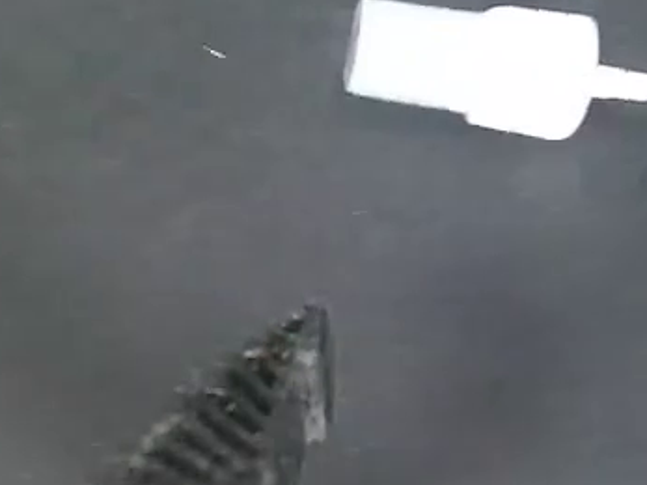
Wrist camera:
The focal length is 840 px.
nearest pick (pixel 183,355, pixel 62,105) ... Pixel 62,105.
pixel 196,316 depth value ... 18.6 cm.
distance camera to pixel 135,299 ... 18.3 cm.
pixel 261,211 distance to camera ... 17.5 cm.
